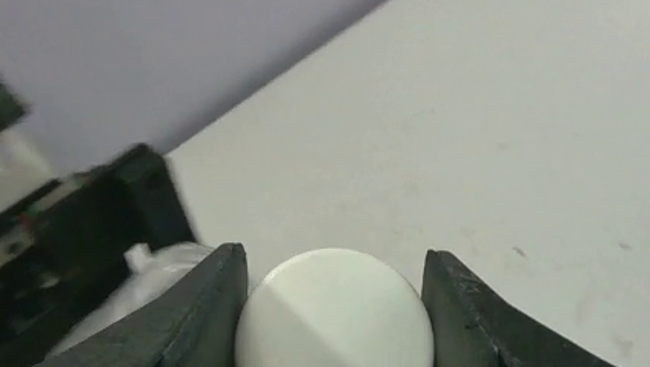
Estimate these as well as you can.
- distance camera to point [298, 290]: 13 centimetres
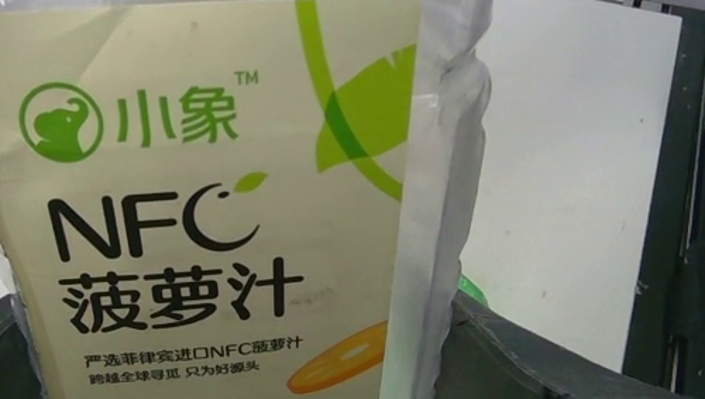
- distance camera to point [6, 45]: 6 centimetres
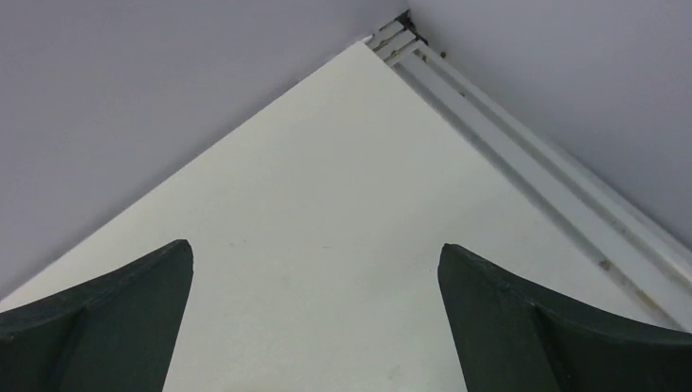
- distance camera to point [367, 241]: 41 centimetres
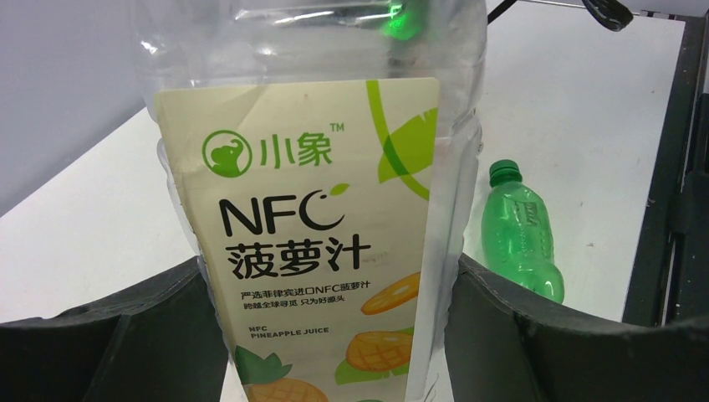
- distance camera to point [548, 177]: 41 centimetres
